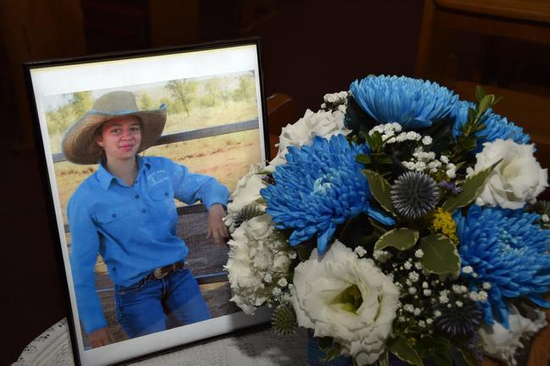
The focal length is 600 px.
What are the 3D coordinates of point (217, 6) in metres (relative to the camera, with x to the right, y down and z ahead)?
(-0.34, -1.04, 3.54)

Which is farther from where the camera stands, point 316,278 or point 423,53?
point 423,53

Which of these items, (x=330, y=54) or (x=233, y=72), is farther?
(x=330, y=54)

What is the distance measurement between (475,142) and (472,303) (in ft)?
0.56

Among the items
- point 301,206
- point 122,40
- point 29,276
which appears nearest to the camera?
point 301,206

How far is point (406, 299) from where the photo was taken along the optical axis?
60 centimetres

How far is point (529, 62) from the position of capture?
8.18 ft

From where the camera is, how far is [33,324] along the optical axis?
1.62 metres

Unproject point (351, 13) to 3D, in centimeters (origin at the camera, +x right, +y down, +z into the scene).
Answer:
(46, -101, 357)

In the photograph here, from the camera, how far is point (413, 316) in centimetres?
59

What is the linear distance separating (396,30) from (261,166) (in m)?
2.77

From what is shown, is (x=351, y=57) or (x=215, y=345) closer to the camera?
(x=215, y=345)

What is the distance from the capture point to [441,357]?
1.96 feet

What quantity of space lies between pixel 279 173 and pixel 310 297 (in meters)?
0.13

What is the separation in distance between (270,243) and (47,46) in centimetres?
148

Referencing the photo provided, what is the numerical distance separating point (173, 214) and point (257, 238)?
7.5 inches

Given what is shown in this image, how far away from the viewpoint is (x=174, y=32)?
231 centimetres

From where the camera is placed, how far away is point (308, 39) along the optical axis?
10.6 ft

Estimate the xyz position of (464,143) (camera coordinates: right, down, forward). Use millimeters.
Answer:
(198, -42, 627)

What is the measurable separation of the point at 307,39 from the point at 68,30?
1624mm

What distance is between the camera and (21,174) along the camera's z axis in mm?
2193

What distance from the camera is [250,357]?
833 mm

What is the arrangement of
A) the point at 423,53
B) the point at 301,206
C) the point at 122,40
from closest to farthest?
the point at 301,206, the point at 423,53, the point at 122,40
